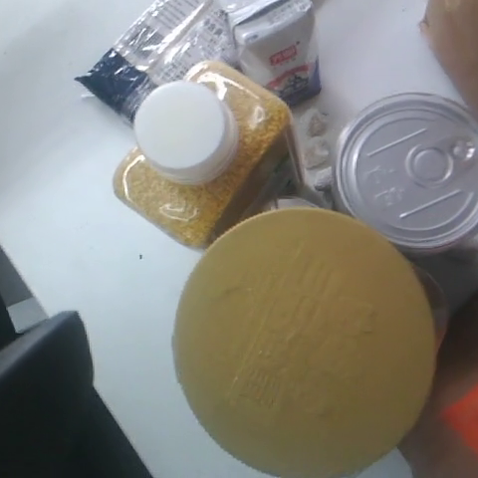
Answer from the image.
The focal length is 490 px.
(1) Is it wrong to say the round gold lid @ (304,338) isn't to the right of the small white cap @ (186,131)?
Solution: yes
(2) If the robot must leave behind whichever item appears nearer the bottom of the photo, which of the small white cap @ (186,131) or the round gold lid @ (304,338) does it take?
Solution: the small white cap
